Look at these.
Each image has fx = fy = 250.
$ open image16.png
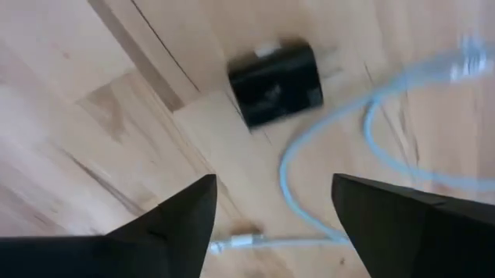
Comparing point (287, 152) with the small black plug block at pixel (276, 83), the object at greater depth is point (287, 152).
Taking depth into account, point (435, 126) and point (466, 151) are 3.7 centimetres apart.
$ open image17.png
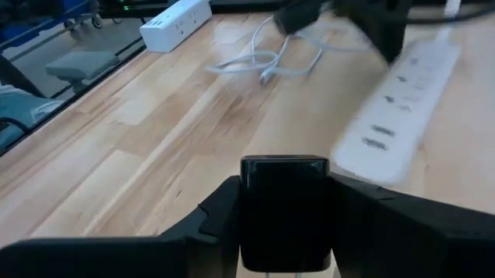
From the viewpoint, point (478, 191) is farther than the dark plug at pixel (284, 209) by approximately 7.3 centimetres.
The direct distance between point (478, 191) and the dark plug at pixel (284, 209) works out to 15.6 centimetres.
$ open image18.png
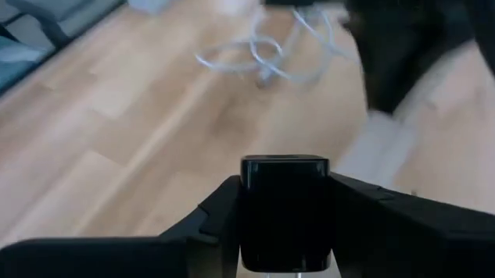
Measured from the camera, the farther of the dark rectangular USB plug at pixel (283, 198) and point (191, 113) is point (191, 113).
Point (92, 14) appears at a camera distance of 36.3 centimetres.
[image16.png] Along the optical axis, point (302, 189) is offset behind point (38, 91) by 4.7 centimetres.
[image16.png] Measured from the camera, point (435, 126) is 16.0 centimetres away.
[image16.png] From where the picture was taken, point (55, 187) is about 15.4 centimetres away.
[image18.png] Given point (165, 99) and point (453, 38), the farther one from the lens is point (165, 99).
